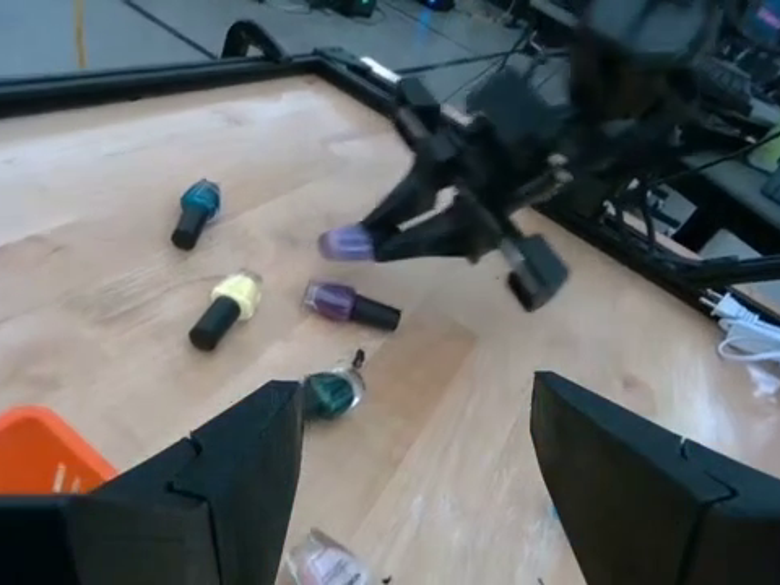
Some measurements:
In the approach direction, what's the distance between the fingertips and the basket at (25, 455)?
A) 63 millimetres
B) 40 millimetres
B
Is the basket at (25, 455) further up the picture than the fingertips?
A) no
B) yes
A
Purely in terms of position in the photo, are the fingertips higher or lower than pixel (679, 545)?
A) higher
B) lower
A
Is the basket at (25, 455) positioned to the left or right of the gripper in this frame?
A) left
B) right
A
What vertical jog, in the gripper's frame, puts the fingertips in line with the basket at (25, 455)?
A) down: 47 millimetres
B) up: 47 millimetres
A
